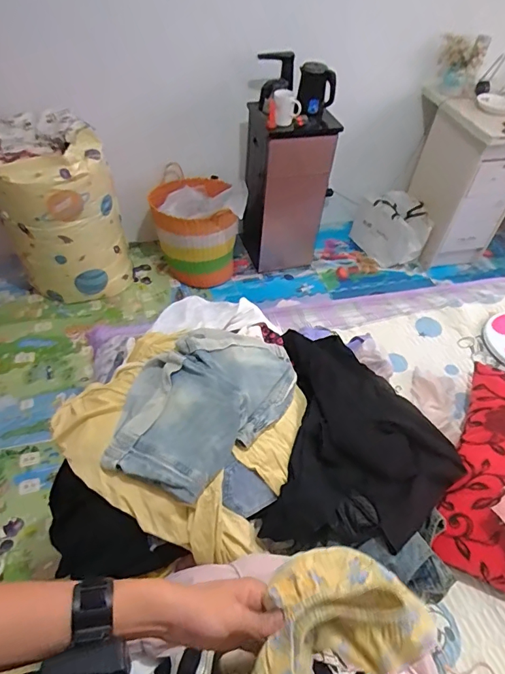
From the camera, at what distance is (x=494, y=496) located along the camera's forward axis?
3.017 ft

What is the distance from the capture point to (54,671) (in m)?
0.340

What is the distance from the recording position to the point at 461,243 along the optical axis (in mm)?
2167

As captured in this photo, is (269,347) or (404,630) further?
(269,347)

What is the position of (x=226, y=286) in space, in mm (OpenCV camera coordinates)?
(-123, -230, 2085)

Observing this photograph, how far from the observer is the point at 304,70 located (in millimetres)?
1698

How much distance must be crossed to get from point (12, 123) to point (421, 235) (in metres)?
1.793

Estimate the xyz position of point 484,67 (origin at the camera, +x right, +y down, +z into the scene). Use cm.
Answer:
(98.8, -113.8, 197.8)

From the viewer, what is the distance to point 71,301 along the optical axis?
205.3cm

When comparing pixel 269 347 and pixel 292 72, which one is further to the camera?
pixel 292 72

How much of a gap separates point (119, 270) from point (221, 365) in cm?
128.5

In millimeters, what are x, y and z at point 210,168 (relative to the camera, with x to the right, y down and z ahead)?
(-203, -806, 2210)

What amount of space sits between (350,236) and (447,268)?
516 millimetres

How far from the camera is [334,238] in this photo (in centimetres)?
234.3

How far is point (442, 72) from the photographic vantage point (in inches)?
80.54

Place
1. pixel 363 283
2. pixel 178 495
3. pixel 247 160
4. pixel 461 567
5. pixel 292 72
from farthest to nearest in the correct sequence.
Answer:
pixel 363 283 > pixel 247 160 > pixel 292 72 > pixel 461 567 > pixel 178 495

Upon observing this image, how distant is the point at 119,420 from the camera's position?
866mm

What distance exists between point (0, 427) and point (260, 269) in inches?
51.04

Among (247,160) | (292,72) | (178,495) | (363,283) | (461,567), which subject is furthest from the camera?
(363,283)

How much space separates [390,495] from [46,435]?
4.110 ft

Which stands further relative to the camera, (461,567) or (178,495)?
(461,567)

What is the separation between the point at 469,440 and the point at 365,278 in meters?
1.244

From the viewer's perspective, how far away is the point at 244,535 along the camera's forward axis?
81.2cm
